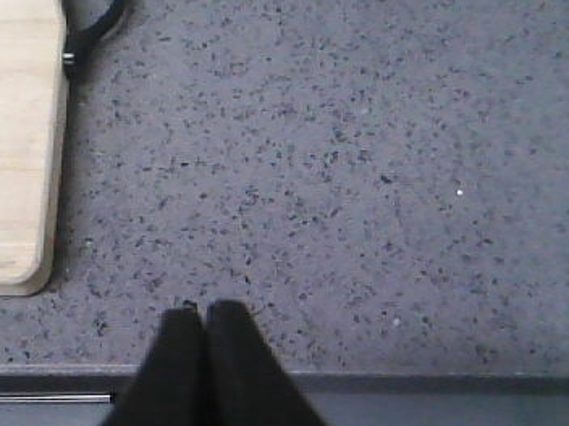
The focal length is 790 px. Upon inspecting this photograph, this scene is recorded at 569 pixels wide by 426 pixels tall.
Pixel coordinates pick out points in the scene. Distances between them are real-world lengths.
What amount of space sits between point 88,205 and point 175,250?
1.42 inches

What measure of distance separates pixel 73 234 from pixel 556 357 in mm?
164

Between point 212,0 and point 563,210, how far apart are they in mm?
152

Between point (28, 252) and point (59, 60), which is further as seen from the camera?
point (59, 60)

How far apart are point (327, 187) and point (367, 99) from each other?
0.131 feet

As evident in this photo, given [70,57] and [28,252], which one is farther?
[70,57]

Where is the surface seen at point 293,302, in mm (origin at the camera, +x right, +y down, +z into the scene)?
(3, 30, 269)

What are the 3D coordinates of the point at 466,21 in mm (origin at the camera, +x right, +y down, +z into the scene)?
(71, -75, 313)

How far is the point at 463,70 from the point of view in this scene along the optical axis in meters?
0.305

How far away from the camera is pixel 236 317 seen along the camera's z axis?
11.1cm

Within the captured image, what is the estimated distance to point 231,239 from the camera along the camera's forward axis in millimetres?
275

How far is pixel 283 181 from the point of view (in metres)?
0.285

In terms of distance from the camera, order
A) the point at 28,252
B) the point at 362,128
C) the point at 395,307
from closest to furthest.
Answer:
the point at 28,252, the point at 395,307, the point at 362,128

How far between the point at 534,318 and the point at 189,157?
12.8 centimetres

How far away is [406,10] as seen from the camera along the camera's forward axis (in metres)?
0.314

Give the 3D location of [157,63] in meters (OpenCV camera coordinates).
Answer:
(-0.049, -0.058, 0.300)

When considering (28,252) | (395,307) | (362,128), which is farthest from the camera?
(362,128)

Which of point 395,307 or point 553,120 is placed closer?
point 395,307

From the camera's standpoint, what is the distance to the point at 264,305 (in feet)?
0.879

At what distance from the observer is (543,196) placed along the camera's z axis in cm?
28.8

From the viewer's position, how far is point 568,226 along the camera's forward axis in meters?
0.285

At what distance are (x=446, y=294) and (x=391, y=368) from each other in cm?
3.2

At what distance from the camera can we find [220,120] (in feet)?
0.958
